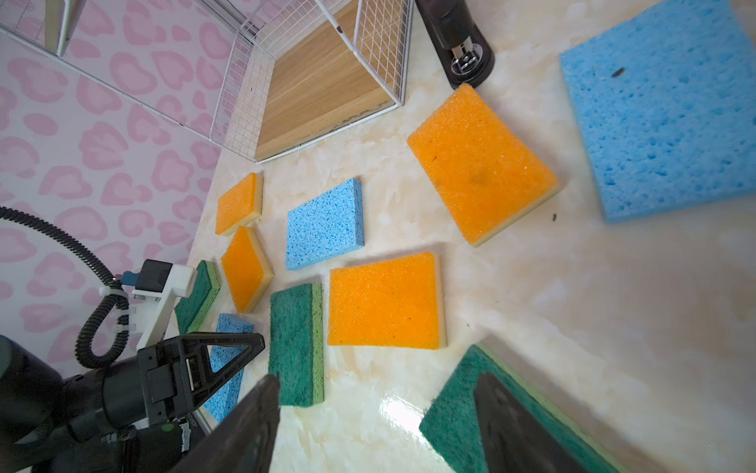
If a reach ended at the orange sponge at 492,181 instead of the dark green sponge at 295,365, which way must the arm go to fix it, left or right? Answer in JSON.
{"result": "left"}
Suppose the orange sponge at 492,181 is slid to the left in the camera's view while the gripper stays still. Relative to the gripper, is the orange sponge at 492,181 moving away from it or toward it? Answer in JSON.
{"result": "toward it"}
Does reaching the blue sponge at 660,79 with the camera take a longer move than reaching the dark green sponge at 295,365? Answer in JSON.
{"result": "no"}
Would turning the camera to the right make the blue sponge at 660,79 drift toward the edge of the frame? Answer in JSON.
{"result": "no"}
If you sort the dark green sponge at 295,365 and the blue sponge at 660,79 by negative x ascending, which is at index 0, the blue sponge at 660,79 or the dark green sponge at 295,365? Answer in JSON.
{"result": "the blue sponge"}
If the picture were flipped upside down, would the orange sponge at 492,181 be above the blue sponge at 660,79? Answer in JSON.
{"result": "yes"}
